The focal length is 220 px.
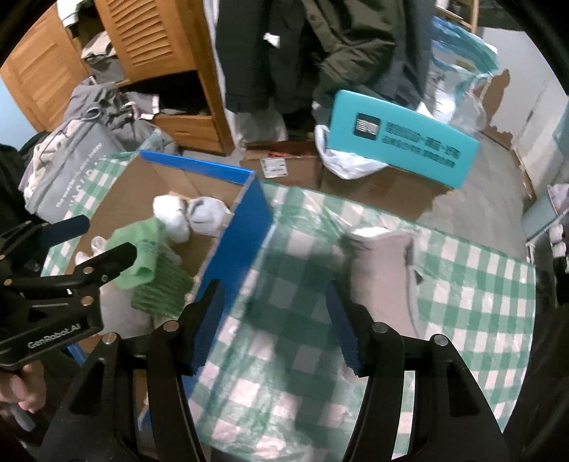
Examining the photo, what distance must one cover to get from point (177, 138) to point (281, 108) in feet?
2.031

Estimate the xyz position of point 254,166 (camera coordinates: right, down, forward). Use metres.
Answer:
(-0.067, -0.205, 0.687)

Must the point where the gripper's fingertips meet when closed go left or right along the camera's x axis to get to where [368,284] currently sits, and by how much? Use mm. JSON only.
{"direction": "right", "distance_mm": 94}

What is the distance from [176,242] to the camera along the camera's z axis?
31.7 centimetres

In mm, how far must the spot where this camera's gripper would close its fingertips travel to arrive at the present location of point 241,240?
109

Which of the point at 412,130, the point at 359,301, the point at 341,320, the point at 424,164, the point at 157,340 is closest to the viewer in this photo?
the point at 157,340

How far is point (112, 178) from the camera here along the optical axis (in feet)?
1.410

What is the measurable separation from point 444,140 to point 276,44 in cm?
42.1

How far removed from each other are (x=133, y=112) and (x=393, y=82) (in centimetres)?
100.3

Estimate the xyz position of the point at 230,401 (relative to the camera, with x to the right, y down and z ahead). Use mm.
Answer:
(-57, 215, 208)

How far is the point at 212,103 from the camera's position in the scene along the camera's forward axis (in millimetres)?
658

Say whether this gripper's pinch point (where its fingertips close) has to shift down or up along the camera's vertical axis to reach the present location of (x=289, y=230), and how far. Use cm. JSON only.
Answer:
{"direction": "up", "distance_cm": 3.6}

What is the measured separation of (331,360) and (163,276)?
0.227 m

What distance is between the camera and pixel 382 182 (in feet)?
1.615

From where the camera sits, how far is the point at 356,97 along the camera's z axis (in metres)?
0.348

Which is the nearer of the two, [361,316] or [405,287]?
[361,316]

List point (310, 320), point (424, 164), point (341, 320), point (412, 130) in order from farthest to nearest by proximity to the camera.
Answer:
point (424, 164) → point (412, 130) → point (310, 320) → point (341, 320)

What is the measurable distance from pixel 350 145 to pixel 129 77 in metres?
0.893

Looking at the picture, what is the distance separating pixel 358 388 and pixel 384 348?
0.235 m

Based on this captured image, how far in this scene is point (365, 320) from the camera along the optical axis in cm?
8.1

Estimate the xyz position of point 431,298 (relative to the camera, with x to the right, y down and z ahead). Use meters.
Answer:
(0.233, 0.102, 0.256)

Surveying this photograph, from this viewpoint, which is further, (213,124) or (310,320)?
(213,124)

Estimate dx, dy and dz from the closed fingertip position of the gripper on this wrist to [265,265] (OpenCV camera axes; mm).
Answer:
(-15, 10, 154)

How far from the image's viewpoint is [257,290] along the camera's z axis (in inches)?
10.62

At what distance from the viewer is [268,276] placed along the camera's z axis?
27.7 cm

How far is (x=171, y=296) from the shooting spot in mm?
201

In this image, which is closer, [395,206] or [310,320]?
[310,320]
